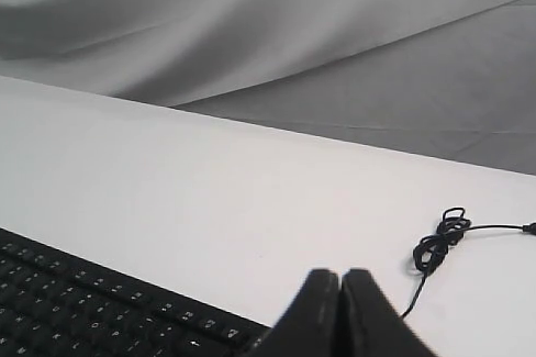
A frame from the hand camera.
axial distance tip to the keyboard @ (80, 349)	195 millimetres
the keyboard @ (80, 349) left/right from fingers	162 millimetres to the left
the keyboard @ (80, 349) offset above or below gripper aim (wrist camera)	149 millimetres down
